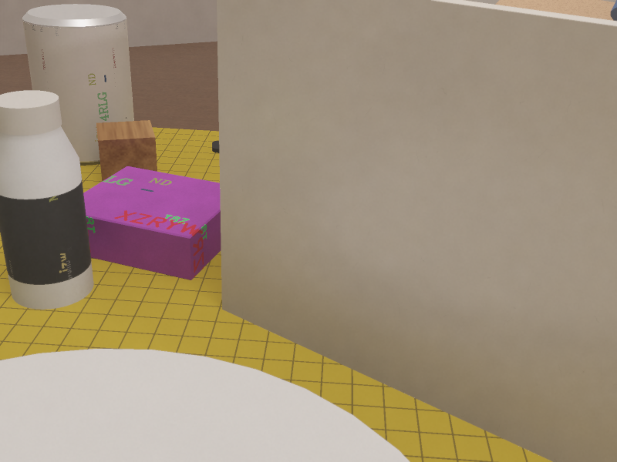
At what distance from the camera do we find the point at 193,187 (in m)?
0.440

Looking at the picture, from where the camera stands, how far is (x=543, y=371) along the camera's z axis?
0.880ft

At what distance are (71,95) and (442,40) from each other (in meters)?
0.345

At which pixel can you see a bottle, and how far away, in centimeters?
[42, 204], 33.6 centimeters

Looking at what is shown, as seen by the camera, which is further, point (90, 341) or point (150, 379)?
point (90, 341)

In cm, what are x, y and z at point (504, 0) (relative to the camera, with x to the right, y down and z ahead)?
(11.1, -13.1, 39.3)

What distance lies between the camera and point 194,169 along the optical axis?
541 millimetres

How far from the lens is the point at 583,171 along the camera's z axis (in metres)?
0.232

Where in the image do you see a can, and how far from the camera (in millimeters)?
(82, 68), 501 millimeters

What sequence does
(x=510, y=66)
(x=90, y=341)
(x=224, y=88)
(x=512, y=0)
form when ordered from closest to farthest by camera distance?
(x=510, y=66) → (x=224, y=88) → (x=90, y=341) → (x=512, y=0)

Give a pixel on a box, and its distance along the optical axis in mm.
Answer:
(154, 222), 394 mm

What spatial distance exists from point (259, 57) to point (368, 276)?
0.345 feet

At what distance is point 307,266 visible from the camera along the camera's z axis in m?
0.321

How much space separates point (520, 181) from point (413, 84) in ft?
0.174

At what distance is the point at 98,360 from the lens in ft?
0.956

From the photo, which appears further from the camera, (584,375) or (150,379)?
(150,379)

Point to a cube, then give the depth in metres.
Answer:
[126,146], 0.485 metres

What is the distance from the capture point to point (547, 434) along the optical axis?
27.7 cm

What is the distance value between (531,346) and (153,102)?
2.689m

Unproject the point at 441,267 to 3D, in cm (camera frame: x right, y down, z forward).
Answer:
(5.3, 1.5, 27.8)

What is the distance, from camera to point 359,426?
0.857 feet
